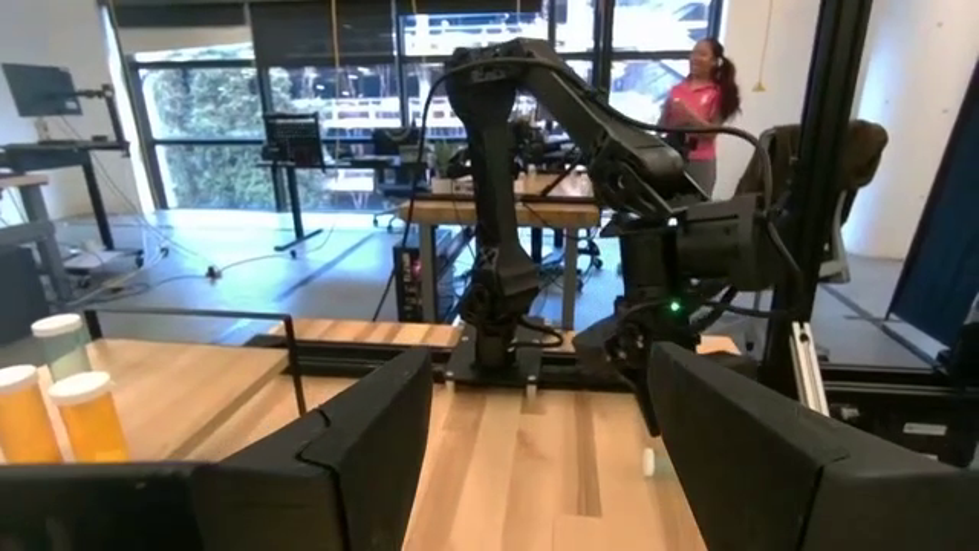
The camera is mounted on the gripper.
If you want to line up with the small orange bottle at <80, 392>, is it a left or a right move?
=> left
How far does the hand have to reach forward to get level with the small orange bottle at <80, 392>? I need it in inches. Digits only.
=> 5.3
